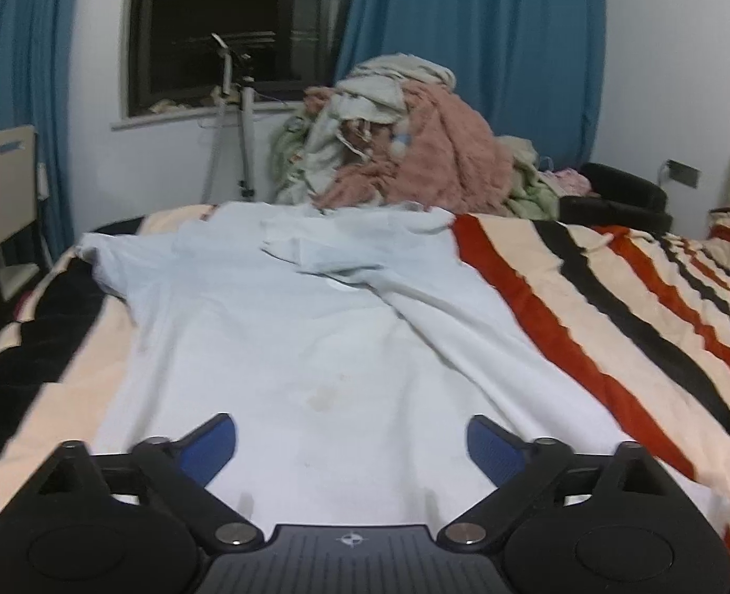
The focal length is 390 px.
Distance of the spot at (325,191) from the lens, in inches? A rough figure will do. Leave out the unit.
48
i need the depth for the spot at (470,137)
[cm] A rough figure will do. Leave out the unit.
118
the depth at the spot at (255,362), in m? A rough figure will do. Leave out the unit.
0.32
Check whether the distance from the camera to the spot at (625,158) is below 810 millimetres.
No
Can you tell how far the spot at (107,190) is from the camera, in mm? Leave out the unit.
1456
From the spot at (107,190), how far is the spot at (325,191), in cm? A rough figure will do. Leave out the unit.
107
